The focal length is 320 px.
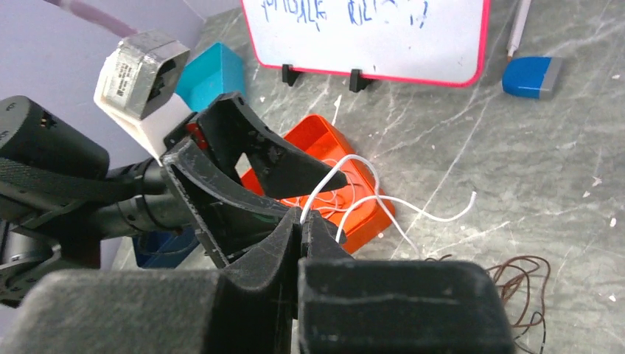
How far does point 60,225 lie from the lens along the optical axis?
0.777 feet

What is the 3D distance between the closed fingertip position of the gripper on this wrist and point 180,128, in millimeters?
116

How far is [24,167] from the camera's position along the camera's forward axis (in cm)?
18.0

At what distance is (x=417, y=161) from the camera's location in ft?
1.354

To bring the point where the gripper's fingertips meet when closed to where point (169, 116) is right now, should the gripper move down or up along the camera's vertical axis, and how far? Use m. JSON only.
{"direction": "up", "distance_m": 0.057}

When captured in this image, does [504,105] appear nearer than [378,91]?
Yes

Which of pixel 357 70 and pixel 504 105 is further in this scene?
pixel 357 70

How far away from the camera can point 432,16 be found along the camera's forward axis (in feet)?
1.166

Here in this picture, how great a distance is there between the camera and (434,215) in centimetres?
38.0

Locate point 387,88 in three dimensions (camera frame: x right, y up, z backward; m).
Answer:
(0.102, 0.130, -0.474)

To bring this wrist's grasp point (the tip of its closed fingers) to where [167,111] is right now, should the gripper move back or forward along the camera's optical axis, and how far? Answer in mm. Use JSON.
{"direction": "forward", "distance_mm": 57}

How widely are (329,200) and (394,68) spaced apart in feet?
0.656

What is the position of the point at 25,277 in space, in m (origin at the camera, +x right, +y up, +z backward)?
(-0.212, -0.074, -0.229)

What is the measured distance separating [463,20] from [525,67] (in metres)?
0.092

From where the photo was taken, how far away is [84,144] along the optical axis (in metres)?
0.212

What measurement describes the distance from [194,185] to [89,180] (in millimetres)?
80

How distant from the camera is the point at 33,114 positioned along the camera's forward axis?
0.607ft

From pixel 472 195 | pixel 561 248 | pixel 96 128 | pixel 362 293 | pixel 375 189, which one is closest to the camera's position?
pixel 362 293

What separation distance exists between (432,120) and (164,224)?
1.113 feet

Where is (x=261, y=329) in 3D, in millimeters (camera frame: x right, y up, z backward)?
(-10, -26, -54)

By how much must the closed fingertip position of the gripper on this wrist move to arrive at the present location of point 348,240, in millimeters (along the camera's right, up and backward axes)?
(42, -59, -237)

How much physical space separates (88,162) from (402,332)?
0.246 m

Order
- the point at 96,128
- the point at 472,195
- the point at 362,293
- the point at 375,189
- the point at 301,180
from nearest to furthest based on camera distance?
the point at 362,293
the point at 301,180
the point at 472,195
the point at 375,189
the point at 96,128

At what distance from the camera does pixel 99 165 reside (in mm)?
220

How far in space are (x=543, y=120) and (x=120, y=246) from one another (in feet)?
2.727

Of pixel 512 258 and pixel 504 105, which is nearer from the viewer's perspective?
pixel 512 258

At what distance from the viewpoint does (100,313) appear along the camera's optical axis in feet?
0.099
